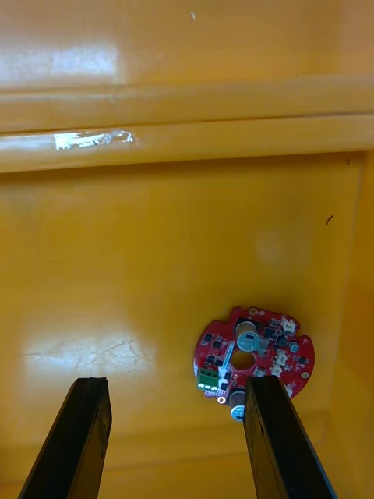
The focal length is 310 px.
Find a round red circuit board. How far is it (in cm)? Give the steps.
Position in the image: (222, 361)
Edges: (194, 359), (313, 346)
Size in the image = √((313 − 194)² + (359 − 346)²) = 120 px
Actual size ≈ 9.1 cm
Distance = focal length × actual size ÷ size in the image = 310 × 9.1 ÷ 120 = 23.5 cm
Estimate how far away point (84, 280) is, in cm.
21.1
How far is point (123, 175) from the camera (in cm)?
19.0
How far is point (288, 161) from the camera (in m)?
0.195
